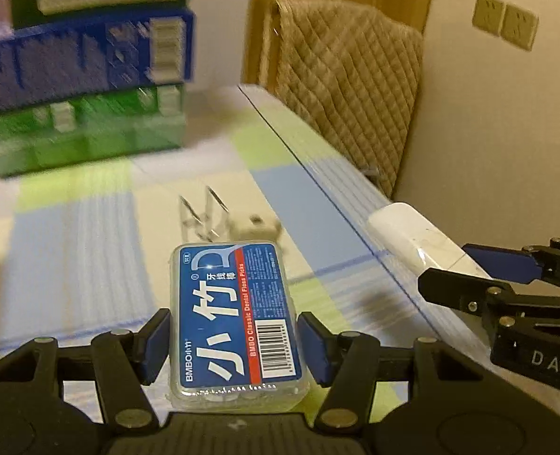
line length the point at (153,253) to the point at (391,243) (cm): 21.7
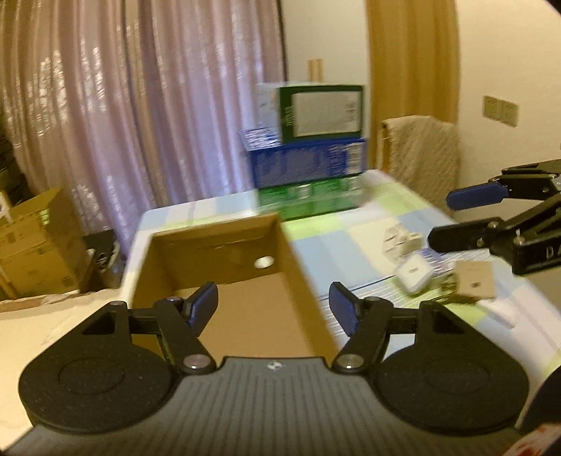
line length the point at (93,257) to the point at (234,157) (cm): 101.1
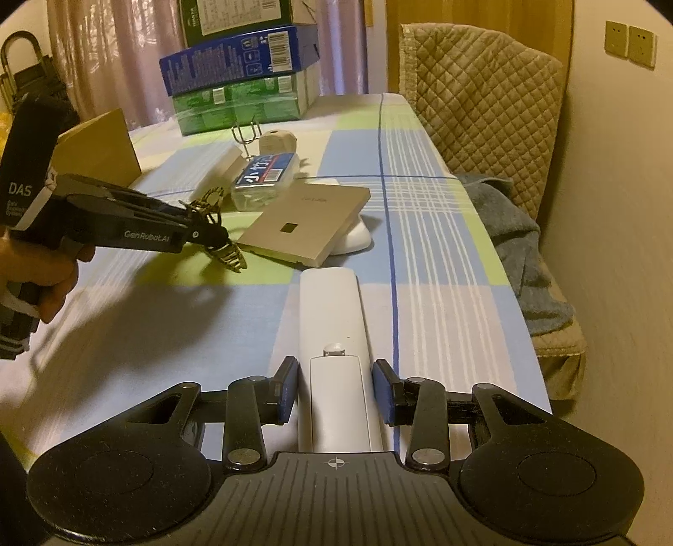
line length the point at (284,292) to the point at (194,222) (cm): 8.7
